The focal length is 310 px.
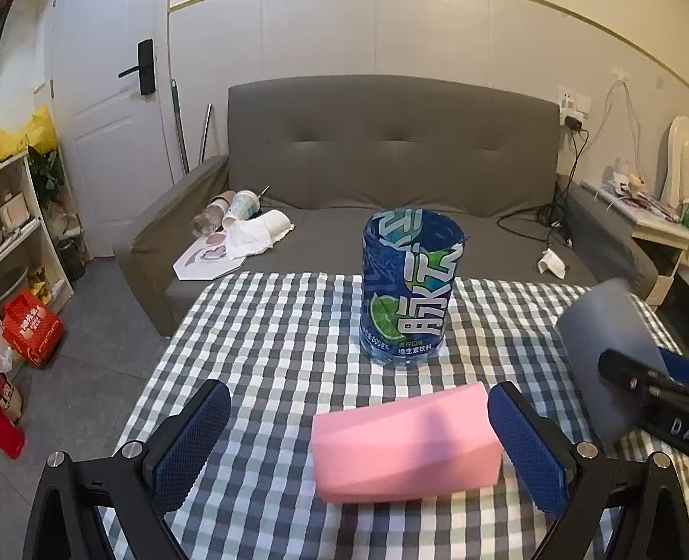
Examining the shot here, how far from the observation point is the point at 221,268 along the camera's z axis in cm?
75.1

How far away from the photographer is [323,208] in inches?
41.00

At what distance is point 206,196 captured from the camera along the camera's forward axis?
94.2cm

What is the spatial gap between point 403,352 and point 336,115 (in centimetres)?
90.4

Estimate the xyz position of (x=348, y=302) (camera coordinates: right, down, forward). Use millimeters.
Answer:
(4, 22, 311)

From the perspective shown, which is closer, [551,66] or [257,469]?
[257,469]

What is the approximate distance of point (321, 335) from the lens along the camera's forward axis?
0.906ft

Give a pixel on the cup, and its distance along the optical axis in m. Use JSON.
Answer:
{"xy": [595, 319], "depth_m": 0.166}

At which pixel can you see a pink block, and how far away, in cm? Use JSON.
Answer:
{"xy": [406, 445], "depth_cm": 13.6}

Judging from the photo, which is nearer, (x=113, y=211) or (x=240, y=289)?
(x=240, y=289)

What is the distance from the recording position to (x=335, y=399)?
0.220 metres

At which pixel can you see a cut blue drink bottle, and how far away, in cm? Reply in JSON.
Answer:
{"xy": [409, 291], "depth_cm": 19.2}

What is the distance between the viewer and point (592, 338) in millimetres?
165

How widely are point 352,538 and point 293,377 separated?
0.432ft

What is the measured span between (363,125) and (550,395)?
3.048 ft

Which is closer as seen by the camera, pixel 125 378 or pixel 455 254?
pixel 455 254

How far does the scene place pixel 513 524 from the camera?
128mm

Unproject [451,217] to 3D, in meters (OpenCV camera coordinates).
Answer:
(0.343, -0.205, 0.960)

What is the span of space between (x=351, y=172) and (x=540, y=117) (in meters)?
0.693

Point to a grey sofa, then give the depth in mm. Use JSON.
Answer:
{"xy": [370, 169], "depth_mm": 969}

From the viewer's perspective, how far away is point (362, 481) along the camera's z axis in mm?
130
